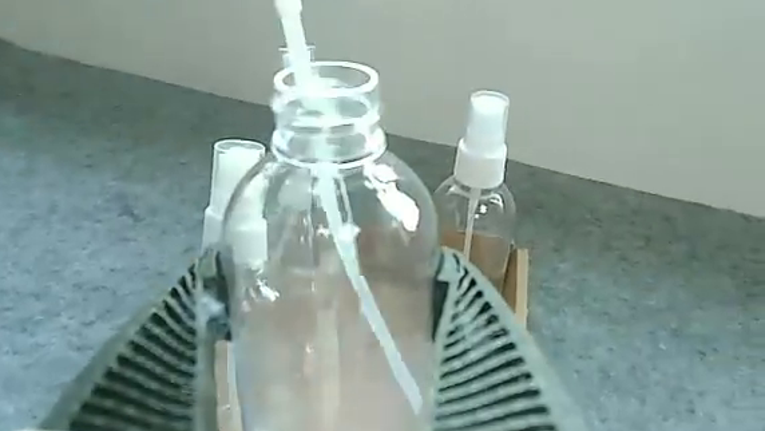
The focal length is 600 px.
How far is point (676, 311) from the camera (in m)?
0.353
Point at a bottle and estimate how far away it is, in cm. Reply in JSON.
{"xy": [332, 311], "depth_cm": 11.0}
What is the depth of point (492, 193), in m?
0.279
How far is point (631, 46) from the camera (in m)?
0.424
